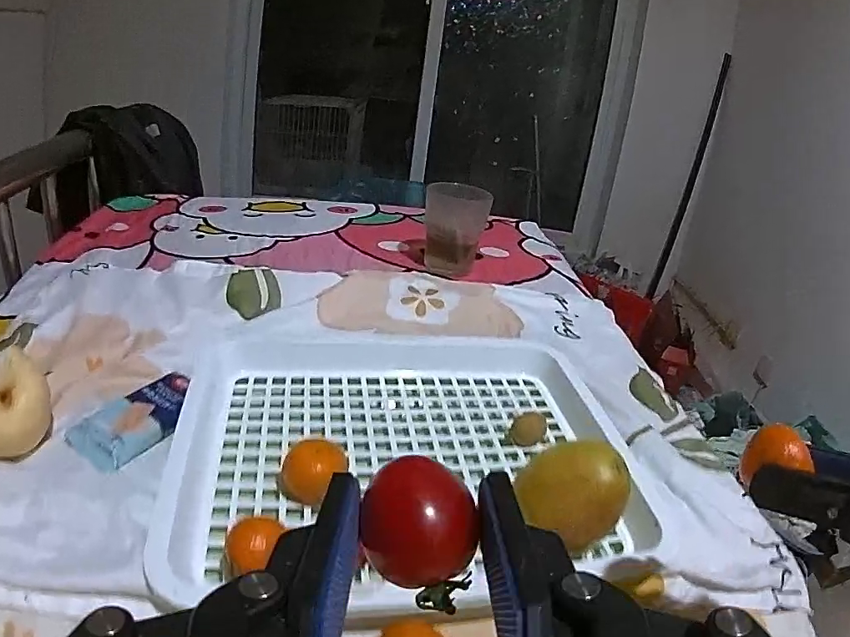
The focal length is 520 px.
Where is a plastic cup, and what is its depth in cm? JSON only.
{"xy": [455, 208], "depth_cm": 63.5}
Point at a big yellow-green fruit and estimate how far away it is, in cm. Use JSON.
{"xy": [571, 490], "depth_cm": 26.5}
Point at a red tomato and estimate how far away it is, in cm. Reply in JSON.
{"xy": [417, 513], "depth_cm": 10.8}
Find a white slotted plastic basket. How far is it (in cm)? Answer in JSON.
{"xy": [446, 400], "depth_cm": 42.2}
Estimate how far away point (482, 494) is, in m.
0.12
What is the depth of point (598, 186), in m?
2.05
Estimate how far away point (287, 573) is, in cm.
8.4
